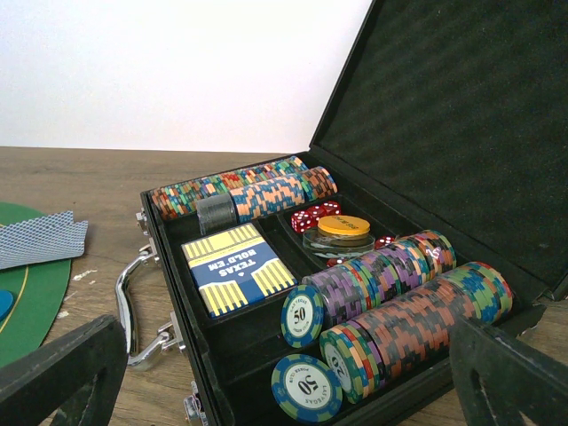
please estimate depth for the spot at pixel (x=414, y=36)
It's 34 centimeters away.
Camera distance of the spot at pixel (x=469, y=361)?
Around 8 centimeters.
Compute the depth of the spot at pixel (x=366, y=98) in camera coordinates.
It's roughly 38 centimeters from the lens.
How far is the spot at pixel (x=391, y=307) from where the picture was taken?
Roughly 20 centimeters from the viewpoint.
Next: the spot at pixel (x=448, y=356) or the spot at pixel (x=524, y=227), which is closer to the camera?
Looks like the spot at pixel (x=448, y=356).
